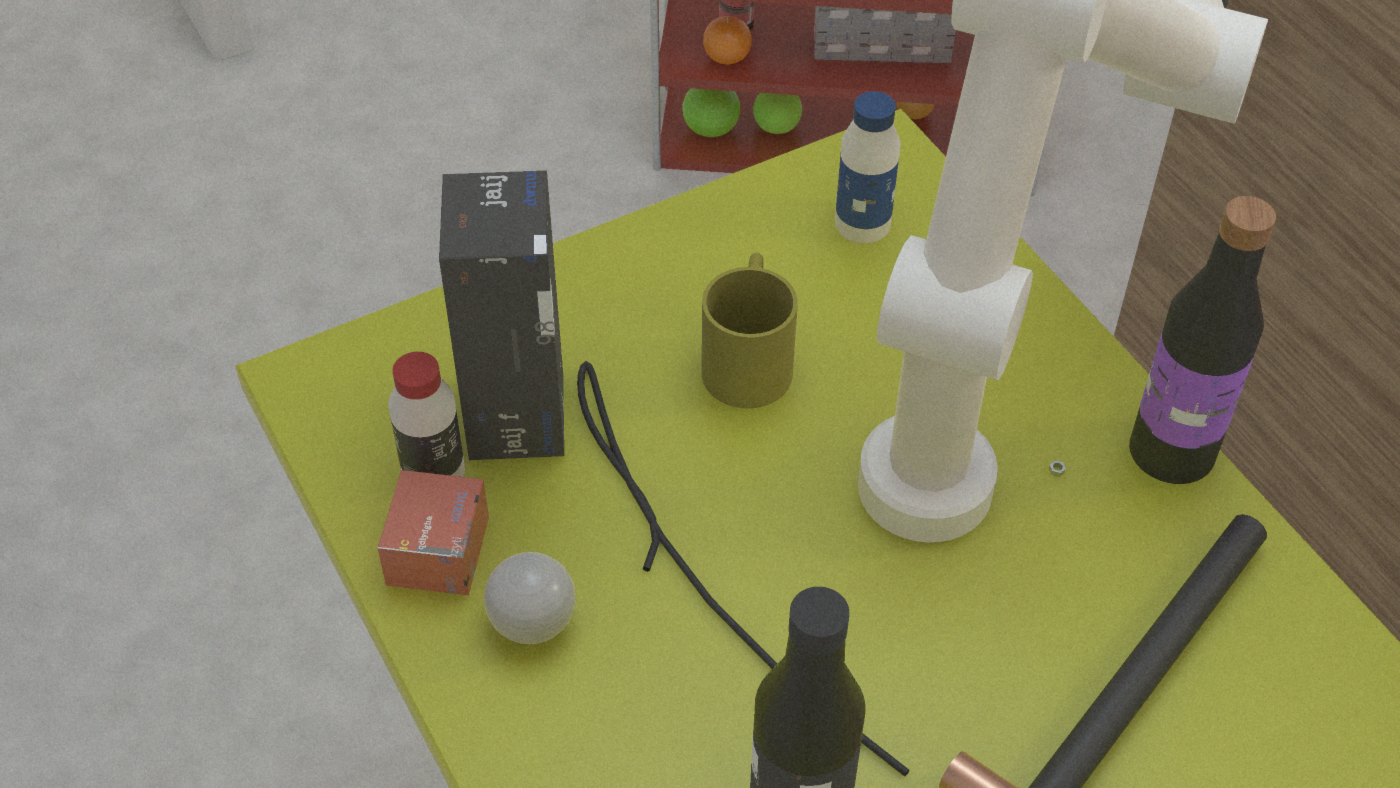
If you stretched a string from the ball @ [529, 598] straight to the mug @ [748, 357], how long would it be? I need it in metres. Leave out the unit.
0.24
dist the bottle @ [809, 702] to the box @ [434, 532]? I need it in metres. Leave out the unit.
0.33
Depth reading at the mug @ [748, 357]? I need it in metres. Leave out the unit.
1.26
